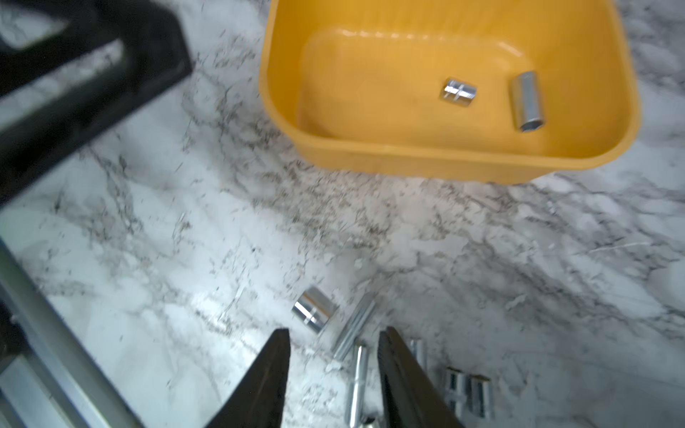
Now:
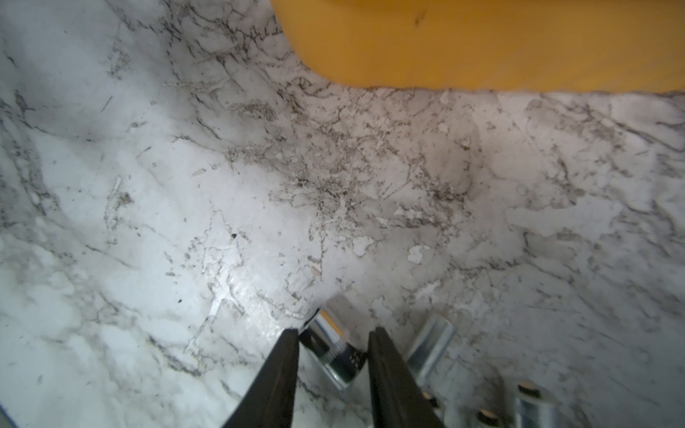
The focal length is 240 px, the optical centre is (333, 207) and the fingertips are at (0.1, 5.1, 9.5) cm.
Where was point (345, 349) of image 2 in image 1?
[316, 314]
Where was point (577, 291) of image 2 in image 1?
[445, 286]
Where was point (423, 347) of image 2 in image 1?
[358, 316]
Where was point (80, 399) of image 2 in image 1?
[147, 351]
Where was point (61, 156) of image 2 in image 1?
[146, 197]
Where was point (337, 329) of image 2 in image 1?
[312, 305]
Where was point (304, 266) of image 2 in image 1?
[294, 269]
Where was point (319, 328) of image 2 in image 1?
[302, 305]
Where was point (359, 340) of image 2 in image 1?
[324, 312]
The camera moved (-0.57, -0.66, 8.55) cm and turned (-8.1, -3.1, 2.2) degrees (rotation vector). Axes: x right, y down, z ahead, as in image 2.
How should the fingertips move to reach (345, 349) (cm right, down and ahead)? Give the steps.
In image 1: (316, 314)
Lens distortion: small
Corrected for the turn = (316, 314) rotated by (8.1, 3.1, -2.2) degrees = (333, 276)
Parallax in y = 276 - 349 = -73 px
Pixels from centre = 276 - 207 = 69 px
Depth = (focal length * move down - pixels from centre * move ahead) / parallax = (240 * (-0.66) - 69 * 8.55) / (-73) = (-158.4 - 589.95) / (-73) = -748.35 / (-73) = 10.3 cm
Right of the camera ≈ 0.5 cm
Down from the camera ≈ 5.7 cm
Offset = (right, down, depth) - fingertips = (0.5, 5.7, 10.3) - (0.1, 5.1, 9.5) = (0.4, 0.6, 0.8) cm
Would closing now pinch that exact spot? yes
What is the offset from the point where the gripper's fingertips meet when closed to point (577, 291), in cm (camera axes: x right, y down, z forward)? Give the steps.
In image 1: (445, 286)
Lens distortion: small
Corrected for the turn = (445, 286) rotated by (8.1, 3.1, -2.2) degrees = (459, 247)
Parallax in x = 459 - 577 = -118 px
Pixels from centre = 459 - 333 = 126 px
Depth = (focal length * move right - pixels from centre * move ahead) / parallax = (240 * (-0.57) - 126 * 8.55) / (-118) = (-136.8 - 1077.3) / (-118) = -1214.1 / (-118) = 10.3 cm
Right of the camera ≈ 10.5 cm
Down from the camera ≈ 3.4 cm
Offset = (right, down, depth) - fingertips = (10.5, 3.4, 10.3) - (0.1, 5.1, 9.5) = (10.4, -1.7, 0.8) cm
Would closing now pinch that exact spot? no
